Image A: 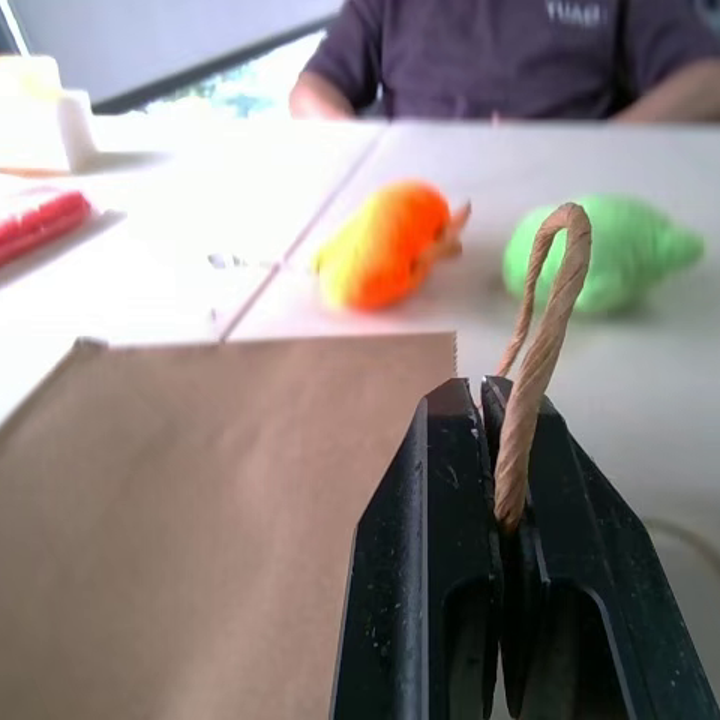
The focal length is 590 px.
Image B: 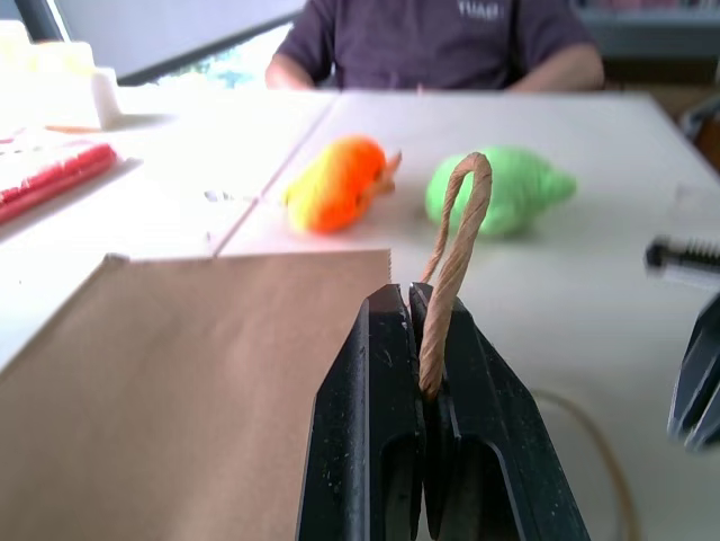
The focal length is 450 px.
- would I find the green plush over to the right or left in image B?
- right
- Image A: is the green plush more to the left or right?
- right
